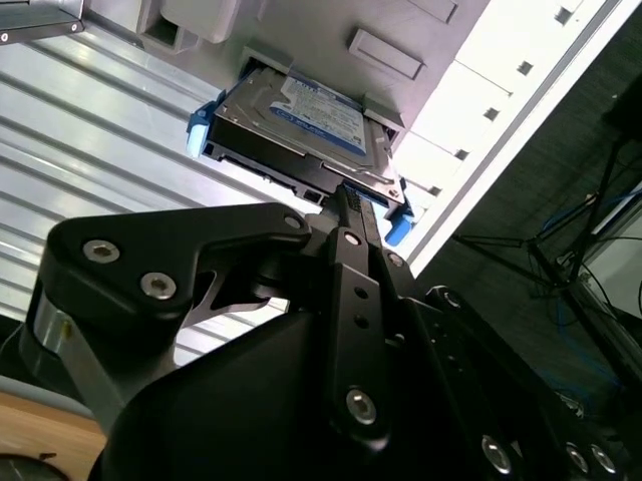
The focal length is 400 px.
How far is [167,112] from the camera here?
334mm

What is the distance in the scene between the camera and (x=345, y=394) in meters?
0.065

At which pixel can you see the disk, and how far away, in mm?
(301, 126), 209 mm

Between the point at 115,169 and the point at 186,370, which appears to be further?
the point at 115,169

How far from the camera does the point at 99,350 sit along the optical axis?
0.070 meters

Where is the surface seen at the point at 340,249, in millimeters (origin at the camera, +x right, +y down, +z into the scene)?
(6, 3, 111)

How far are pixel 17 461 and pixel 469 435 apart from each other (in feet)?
3.706

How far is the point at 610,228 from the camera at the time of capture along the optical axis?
3.746ft

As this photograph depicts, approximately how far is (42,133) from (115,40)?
0.115 m

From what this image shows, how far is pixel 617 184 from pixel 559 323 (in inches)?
22.79

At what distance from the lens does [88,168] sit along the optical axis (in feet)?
1.198

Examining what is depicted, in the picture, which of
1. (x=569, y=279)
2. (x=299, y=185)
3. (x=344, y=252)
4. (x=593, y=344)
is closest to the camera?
(x=344, y=252)

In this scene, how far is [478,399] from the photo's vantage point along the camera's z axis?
2.96 inches

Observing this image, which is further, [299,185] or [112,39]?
[112,39]

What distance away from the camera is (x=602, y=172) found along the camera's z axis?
1.168 metres

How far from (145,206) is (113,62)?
0.428ft

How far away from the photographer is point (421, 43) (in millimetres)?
288

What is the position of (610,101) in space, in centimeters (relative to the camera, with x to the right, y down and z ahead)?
(78.5, -37.0, 106.1)
